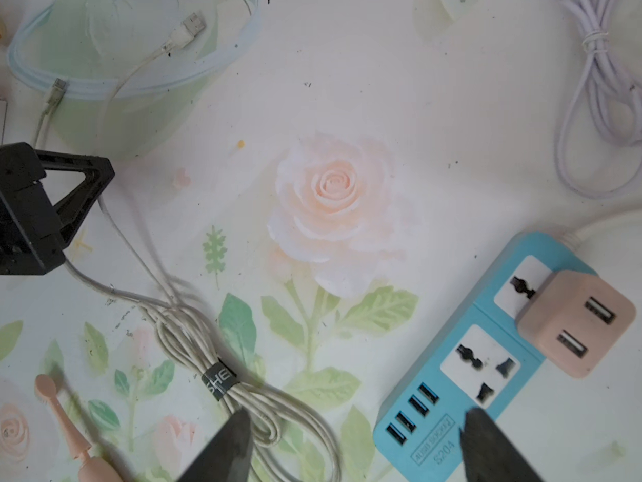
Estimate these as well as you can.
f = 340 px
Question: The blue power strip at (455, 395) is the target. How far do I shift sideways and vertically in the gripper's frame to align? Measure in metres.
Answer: The gripper should go 0.058 m to the right and 0.089 m down.

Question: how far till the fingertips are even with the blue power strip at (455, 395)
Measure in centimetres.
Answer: Roughly 8.1 cm.

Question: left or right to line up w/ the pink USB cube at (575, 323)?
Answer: Going by the photo, right.

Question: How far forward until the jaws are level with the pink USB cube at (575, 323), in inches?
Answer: About 2.3 in, forward only.

